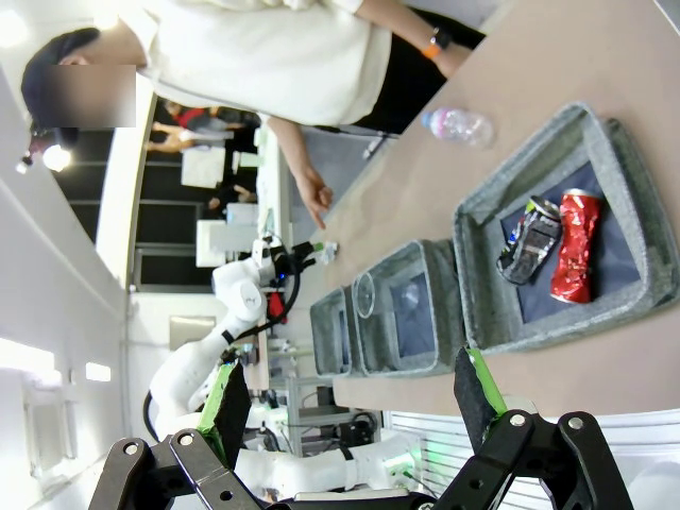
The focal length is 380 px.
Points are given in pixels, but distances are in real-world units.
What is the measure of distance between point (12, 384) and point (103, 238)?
15.396 feet

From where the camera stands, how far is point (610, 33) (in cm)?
33.0

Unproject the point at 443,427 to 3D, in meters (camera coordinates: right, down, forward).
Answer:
(0.265, 0.410, 0.894)

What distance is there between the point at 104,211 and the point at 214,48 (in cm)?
653.8

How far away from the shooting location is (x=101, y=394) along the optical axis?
3.81 m

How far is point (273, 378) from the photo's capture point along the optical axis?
7.873 feet

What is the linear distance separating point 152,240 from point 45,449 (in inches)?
184.63

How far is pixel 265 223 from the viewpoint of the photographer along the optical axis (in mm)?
2391

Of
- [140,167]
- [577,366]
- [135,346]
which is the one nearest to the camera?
[577,366]

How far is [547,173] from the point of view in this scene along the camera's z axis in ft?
1.46

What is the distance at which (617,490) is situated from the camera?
6.1 cm

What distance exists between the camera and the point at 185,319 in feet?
20.15

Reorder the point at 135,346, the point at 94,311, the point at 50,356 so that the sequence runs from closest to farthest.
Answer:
the point at 50,356
the point at 94,311
the point at 135,346

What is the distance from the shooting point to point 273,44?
703 millimetres

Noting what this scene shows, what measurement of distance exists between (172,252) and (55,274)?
11.979 ft

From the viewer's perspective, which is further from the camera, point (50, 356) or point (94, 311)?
point (94, 311)

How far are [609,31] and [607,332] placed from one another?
1.209 ft

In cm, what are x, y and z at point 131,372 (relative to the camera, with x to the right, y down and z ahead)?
(-328.5, 173.9, 547.1)

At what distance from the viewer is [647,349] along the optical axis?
12.46 inches

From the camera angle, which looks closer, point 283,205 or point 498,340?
point 498,340

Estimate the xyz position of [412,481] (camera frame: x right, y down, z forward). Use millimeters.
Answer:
(205, 595, 937)

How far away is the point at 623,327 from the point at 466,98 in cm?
45.9

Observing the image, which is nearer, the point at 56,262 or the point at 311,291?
the point at 56,262
